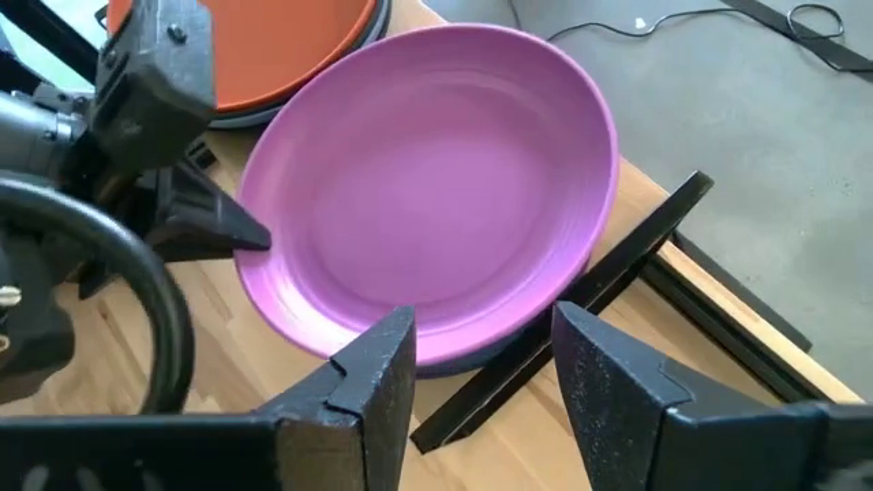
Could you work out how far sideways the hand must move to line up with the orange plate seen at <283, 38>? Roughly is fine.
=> 13 cm left.
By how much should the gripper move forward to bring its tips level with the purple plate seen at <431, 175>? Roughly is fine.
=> About 15 cm.
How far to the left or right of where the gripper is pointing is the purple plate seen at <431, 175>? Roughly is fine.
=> 2 cm left.
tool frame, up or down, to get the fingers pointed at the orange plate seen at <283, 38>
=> Up.
